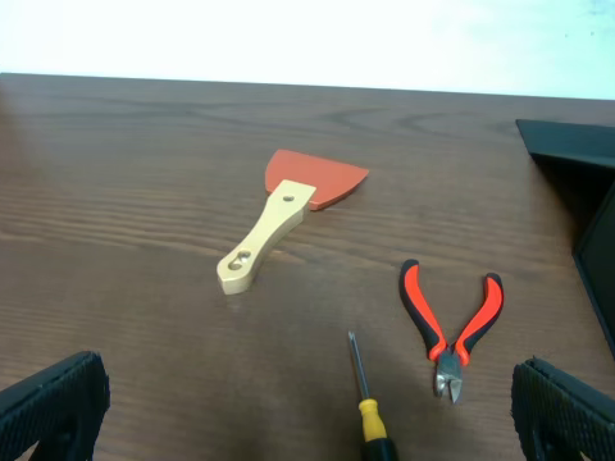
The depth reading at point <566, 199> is 38.8 centimeters.
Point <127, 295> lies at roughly 30.4 centimeters from the camera.
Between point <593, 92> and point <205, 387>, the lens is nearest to point <205, 387>.
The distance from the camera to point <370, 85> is 59.0 centimeters.
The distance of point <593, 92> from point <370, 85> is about 30.0 centimeters.
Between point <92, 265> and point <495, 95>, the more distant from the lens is point <495, 95>.
